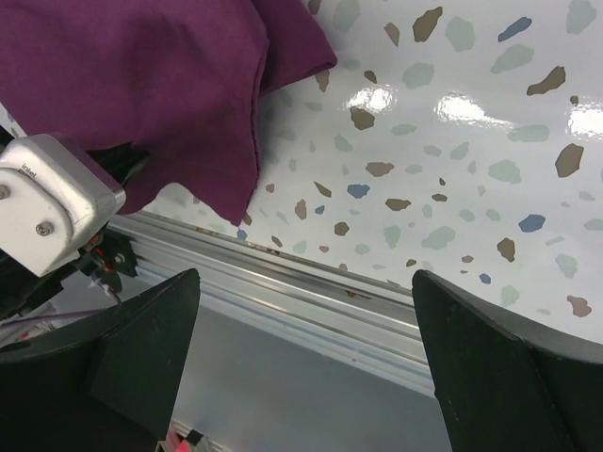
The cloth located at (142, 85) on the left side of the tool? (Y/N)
Y.

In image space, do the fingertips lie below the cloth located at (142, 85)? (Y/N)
Y.

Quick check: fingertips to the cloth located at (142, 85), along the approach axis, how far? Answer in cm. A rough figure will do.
18 cm.

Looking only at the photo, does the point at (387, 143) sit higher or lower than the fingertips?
Higher.

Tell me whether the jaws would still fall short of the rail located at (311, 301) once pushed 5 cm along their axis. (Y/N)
Y.

